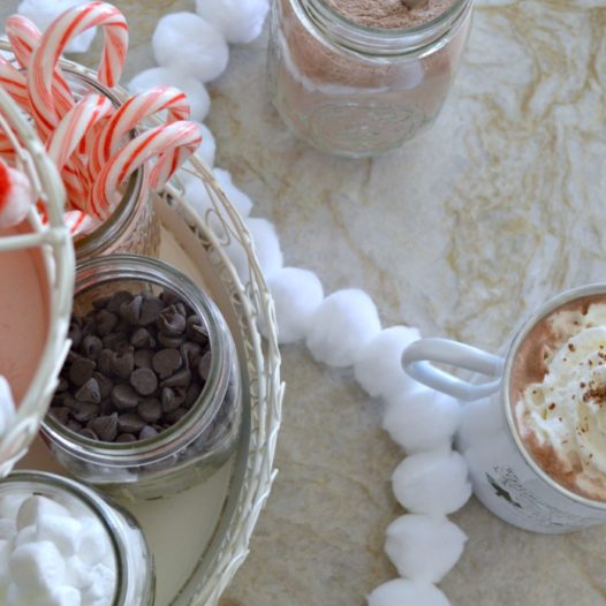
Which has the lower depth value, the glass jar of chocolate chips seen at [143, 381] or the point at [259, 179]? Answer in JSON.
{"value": "glass jar of chocolate chips seen at [143, 381]"}
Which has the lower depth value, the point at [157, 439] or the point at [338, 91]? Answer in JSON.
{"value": "point at [157, 439]"}
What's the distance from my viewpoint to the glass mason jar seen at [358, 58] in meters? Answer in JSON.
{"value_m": 0.676}
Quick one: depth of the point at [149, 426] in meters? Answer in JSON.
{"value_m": 0.614}
